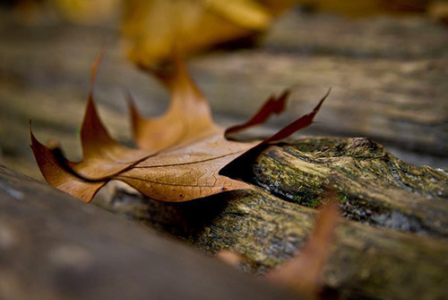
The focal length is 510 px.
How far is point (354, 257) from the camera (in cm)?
15.3
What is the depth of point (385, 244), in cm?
15.1
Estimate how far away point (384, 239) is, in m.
0.153
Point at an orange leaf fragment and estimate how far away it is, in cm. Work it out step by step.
Pixel: (160, 151)
Endpoints: (39, 167), (311, 121)
Apparent span = √((311 - 39)² + (167 - 121)²) = 276 px
Actual span ≈ 11.0 cm
Depth = focal length · actual span / apparent span = 510 · 11.0 / 276 = 20.3 cm
